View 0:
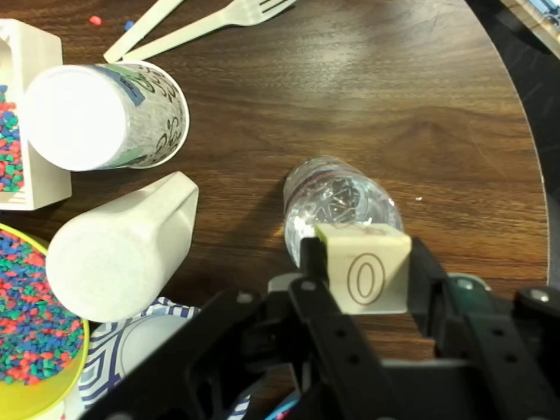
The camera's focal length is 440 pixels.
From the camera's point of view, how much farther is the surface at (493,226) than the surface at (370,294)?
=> Around 22.9 centimeters deeper.
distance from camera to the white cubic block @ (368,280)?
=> Close to 16.0 centimeters.
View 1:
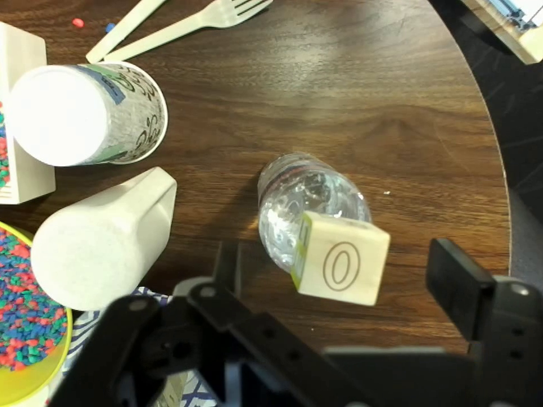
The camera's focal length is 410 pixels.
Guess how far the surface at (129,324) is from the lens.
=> Roughly 10.2 centimeters.
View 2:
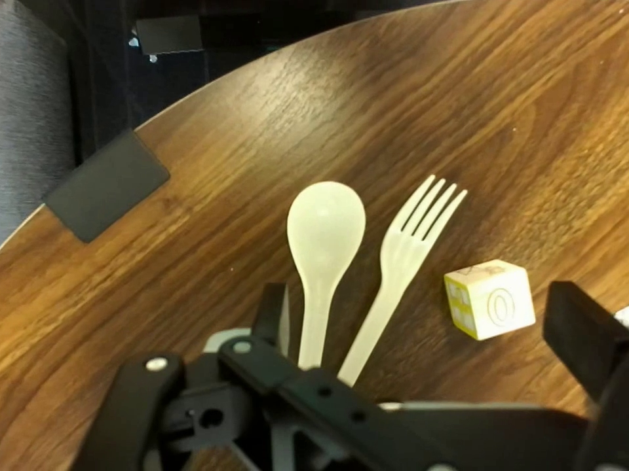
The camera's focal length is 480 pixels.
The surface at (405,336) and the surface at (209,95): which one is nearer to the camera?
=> The surface at (209,95) sits closer.
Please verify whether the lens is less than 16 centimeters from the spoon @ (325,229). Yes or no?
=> no
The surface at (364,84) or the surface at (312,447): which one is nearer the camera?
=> The surface at (312,447), by the look of it.
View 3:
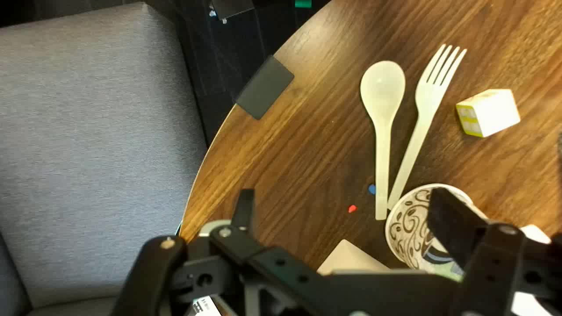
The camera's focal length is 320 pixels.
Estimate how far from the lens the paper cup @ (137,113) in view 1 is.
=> Close to 30.4 centimeters.
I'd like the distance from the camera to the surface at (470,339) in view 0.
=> The camera is 9.5 centimeters from the surface at (470,339) in view 0.
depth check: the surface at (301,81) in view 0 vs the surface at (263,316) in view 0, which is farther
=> The surface at (301,81) in view 0 lies farther out.
